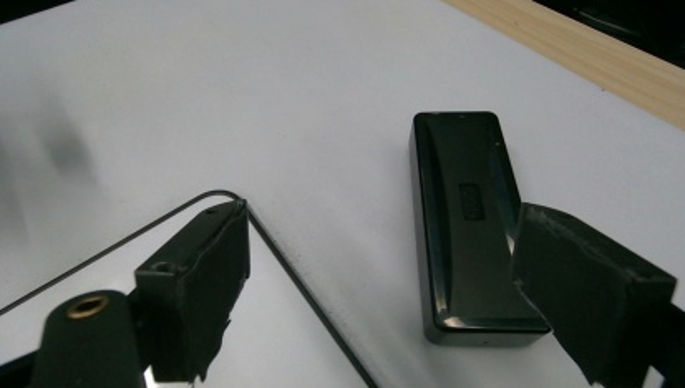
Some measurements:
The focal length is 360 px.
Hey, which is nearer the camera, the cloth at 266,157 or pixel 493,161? not in frame
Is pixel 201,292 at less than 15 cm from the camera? yep
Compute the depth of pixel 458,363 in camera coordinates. 16.1 cm
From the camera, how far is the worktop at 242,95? 27.4 cm
